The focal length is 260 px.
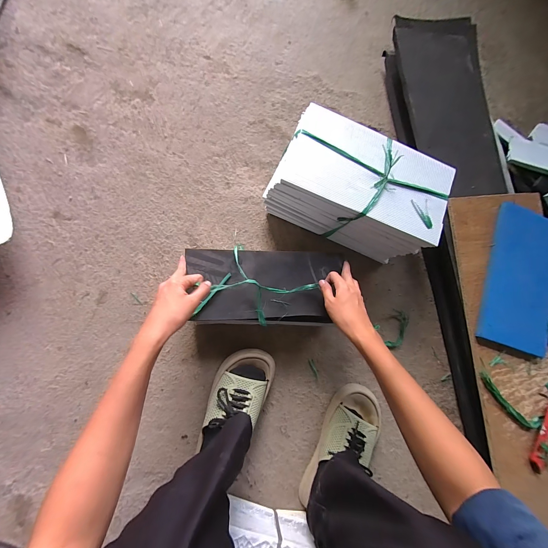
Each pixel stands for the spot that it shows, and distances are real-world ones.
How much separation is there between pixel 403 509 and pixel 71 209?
68.5cm

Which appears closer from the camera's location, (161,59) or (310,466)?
(310,466)

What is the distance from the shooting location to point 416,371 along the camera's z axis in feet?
1.829

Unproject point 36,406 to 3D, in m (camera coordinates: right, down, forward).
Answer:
(-0.436, 0.244, 0.476)

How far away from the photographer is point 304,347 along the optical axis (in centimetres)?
54.2

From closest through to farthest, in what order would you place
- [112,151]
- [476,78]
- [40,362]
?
[40,362] < [112,151] < [476,78]

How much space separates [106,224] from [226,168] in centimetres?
26.9

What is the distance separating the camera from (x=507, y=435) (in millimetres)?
497

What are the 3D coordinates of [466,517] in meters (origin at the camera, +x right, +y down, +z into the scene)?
(0.177, 0.224, 0.239)

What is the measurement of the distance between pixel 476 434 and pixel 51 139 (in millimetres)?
1042

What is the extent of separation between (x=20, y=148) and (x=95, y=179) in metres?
0.157

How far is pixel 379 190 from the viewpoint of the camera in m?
0.434

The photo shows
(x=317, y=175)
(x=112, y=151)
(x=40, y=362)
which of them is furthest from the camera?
(x=112, y=151)

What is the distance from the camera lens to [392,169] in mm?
440

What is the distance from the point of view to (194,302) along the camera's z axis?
36.2 cm

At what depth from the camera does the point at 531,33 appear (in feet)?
2.213

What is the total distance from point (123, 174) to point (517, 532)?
73.3cm

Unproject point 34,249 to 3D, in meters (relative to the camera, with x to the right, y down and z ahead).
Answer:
(-0.464, -0.047, 0.503)

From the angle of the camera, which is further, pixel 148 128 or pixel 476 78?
pixel 476 78

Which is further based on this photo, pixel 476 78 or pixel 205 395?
pixel 476 78

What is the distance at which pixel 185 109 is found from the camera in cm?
56.5

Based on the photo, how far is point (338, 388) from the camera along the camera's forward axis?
1.779 ft

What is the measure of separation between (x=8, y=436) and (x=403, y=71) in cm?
103.9
